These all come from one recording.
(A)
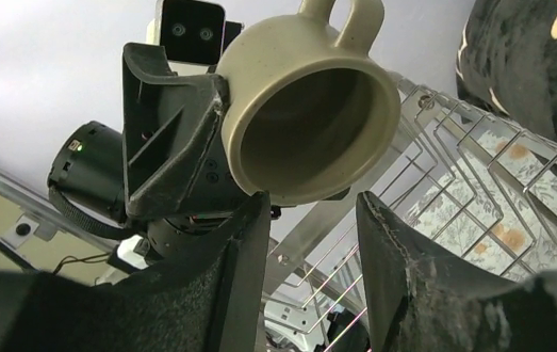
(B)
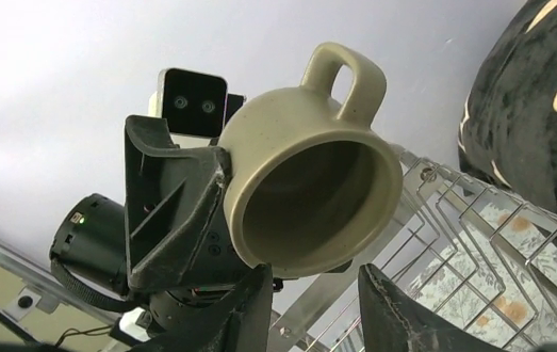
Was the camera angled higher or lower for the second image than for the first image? higher
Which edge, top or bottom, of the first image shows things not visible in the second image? bottom
